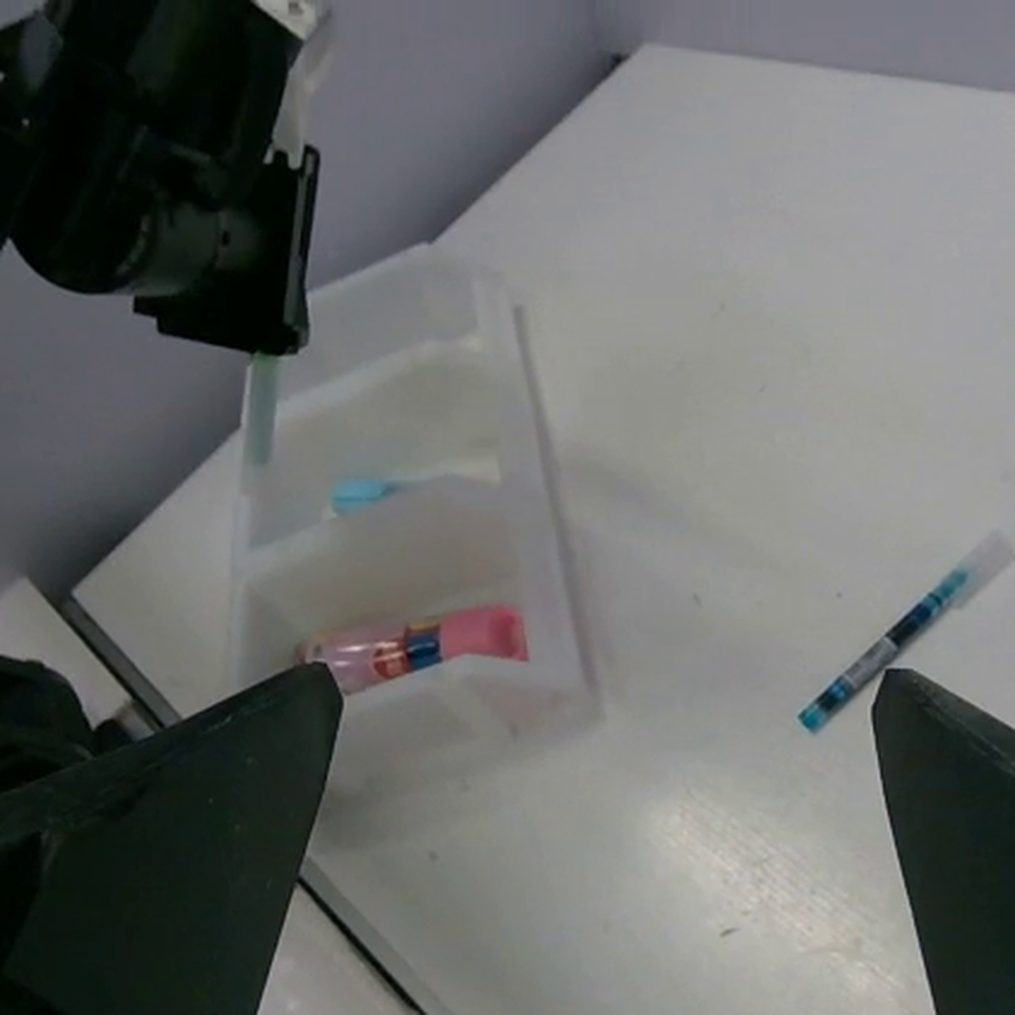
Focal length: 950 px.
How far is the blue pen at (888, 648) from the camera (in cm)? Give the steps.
True size ≈ 14.3 cm
Opposite edges: (803, 726), (1009, 541)
Apparent size = sqrt((1009 - 803)^2 + (726 - 541)^2) = 277 px
Distance = focal length * true size / apparent size = 950 * 14.3 / 277 = 49.0 cm
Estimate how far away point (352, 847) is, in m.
0.505
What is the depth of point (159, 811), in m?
0.097
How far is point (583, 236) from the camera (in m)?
0.743
